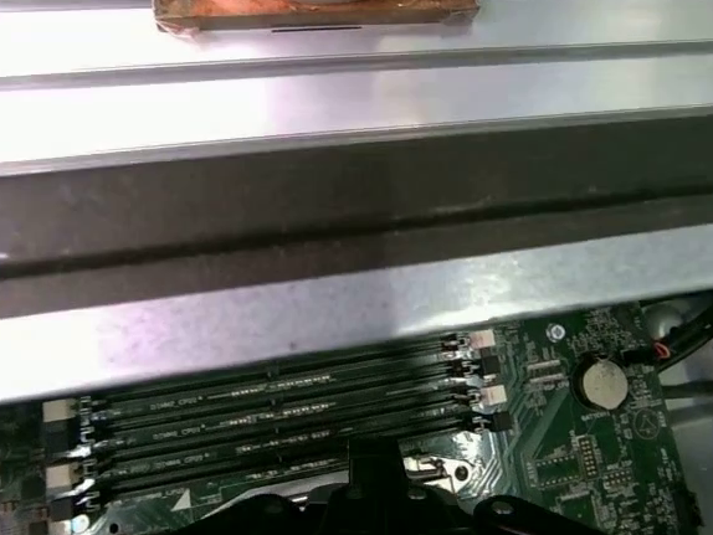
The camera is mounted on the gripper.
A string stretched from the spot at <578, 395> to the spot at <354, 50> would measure nineteen centimetres.
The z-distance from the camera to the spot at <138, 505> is seventeen centimetres.
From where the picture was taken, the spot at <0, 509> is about sixteen centimetres away.
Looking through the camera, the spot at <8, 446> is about seventeen centimetres away.
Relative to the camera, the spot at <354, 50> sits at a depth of twenty-four centimetres.
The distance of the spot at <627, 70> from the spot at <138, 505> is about thirty centimetres.
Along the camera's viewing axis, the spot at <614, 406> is twenty centimetres out.
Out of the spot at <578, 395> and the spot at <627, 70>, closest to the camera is the spot at <578, 395>.
